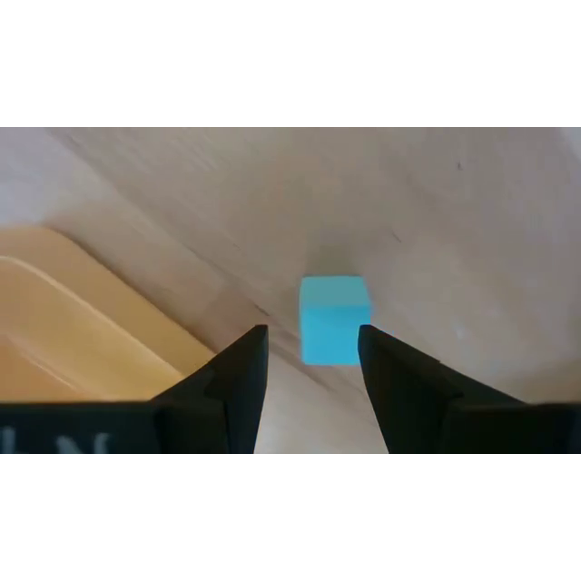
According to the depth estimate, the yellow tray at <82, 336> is 16.8 centimetres from the camera.
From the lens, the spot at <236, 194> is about 12.7 centimetres away.
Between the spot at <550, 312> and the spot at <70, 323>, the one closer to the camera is the spot at <550, 312>.
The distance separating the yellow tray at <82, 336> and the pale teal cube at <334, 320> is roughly 14.8 centimetres.
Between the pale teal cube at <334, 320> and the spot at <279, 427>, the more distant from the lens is the spot at <279, 427>.
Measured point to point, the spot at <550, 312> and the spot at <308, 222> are 12.5 centimetres apart.
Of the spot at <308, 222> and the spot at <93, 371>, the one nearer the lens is the spot at <308, 222>.
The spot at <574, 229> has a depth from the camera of 12.3 centimetres.
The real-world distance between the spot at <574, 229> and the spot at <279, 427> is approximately 18.2 centimetres.
